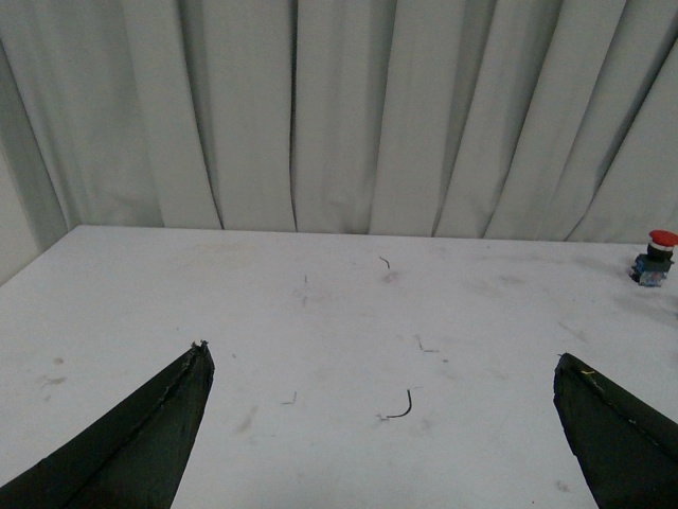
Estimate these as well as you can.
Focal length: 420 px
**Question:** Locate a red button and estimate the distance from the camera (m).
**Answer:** (656,256), 0.586 meters

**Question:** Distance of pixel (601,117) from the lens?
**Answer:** Its depth is about 0.579 meters.

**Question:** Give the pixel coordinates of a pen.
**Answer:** There isn't a pen in this view.

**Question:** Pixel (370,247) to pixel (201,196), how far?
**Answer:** approx 0.274 meters

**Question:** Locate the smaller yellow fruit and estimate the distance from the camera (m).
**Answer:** I don't see any smaller yellow fruit in this image.

